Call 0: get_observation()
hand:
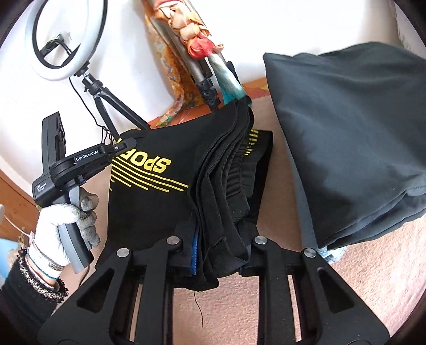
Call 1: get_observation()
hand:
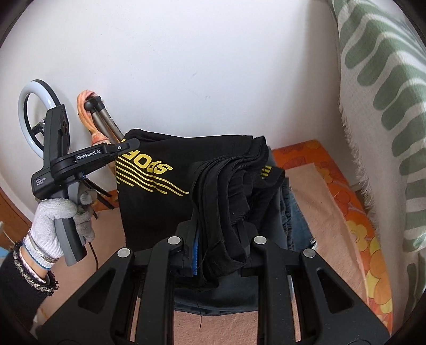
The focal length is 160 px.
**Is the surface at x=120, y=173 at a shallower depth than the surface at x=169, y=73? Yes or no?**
Yes

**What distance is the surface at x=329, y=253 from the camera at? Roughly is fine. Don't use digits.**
One hundred eighty-eight millimetres

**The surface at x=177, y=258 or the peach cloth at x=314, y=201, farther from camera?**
The peach cloth at x=314, y=201

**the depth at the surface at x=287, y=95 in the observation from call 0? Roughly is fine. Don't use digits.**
One hundred fifty-seven millimetres

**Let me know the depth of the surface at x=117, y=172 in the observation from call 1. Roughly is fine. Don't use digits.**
One hundred eighty millimetres

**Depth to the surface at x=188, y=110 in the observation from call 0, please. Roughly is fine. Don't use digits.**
Three hundred fifty-five millimetres

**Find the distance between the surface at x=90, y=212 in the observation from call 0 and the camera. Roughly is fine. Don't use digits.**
One hundred fifty-eight millimetres

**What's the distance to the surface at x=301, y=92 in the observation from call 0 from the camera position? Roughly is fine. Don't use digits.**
One hundred fifty-one millimetres

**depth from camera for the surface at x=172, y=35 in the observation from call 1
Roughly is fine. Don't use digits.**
Two hundred twenty-three millimetres

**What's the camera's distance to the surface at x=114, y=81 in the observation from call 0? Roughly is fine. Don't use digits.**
Three hundred seven millimetres

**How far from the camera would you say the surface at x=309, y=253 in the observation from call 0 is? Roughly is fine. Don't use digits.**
Sixty-two millimetres

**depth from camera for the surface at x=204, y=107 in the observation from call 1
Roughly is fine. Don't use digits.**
Three hundred thirty-nine millimetres

